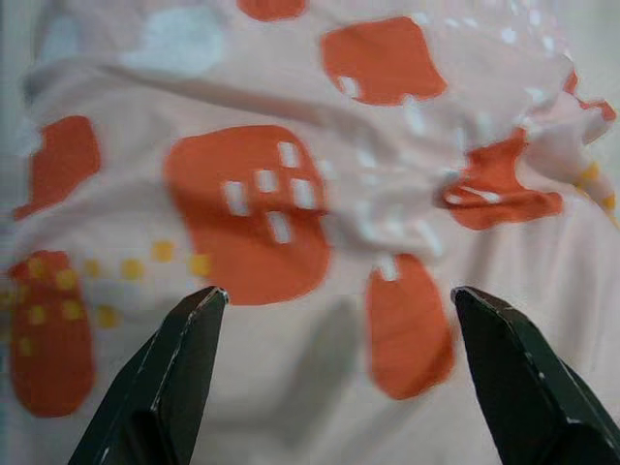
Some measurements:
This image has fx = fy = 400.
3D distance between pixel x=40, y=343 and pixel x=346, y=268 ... 13.1 cm
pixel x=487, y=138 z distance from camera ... 20.3 cm
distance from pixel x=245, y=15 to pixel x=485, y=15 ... 14.2 cm
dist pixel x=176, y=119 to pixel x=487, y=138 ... 15.5 cm
